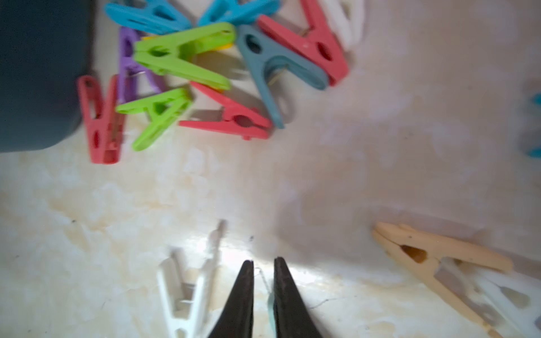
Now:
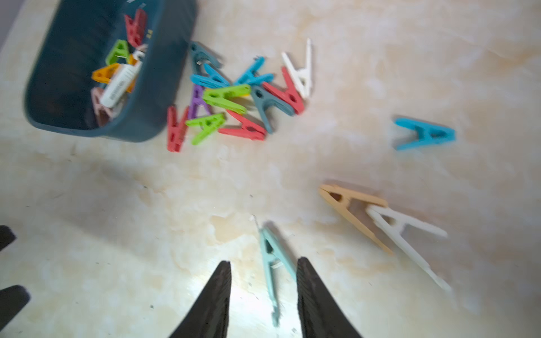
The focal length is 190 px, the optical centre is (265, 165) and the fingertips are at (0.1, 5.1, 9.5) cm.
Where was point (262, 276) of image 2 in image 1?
out of view
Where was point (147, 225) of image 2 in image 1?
[90, 280]
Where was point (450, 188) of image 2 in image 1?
out of view
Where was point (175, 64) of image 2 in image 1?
out of view
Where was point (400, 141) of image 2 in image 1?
[536, 138]
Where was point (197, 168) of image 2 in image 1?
[154, 190]
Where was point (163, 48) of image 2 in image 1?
out of view
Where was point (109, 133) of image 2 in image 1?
out of view
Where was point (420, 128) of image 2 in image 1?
out of view
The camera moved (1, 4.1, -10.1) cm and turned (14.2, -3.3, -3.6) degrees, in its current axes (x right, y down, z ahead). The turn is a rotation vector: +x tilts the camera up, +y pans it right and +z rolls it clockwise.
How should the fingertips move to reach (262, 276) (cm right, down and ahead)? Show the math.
In image 1: out of view, so can't triangulate
Estimated depth ≈ 19.3 cm
Right of the camera ≈ -0.2 cm
Down from the camera ≈ 10.6 cm
Offset = (right, down, depth) - fingertips = (-0.2, 10.6, 19.3) - (0.1, 5.1, 9.5) = (-0.3, 5.5, 9.8) cm
If I closed now, would that point be between the fingertips? no
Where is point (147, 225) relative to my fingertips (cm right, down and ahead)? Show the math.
In image 1: (90, 280)
Lens distortion: small
Without the rotation = (90, 280) rotated by (-14.2, 3.3, 3.6) degrees = (68, 334)
Parallax in y = 334 - 225 = 109 px
Pixels from centre = 334 - 165 = 169 px
Depth = (focal length × move down - pixels from centre × move ahead) / parallax = (190 × 4.1 - 169 × (-10.1)) / 109 = (779 - (-1706.9)) / 109 = 2485.9 / 109 = 22.8 cm
Right of the camera ≈ -14.2 cm
Down from the camera ≈ 6.7 cm
Offset = (right, down, depth) - fingertips = (-14.2, 6.7, 22.8) - (0.1, 5.1, 9.5) = (-14.3, 1.6, 13.3) cm
If I closed now, would that point be between the fingertips? no
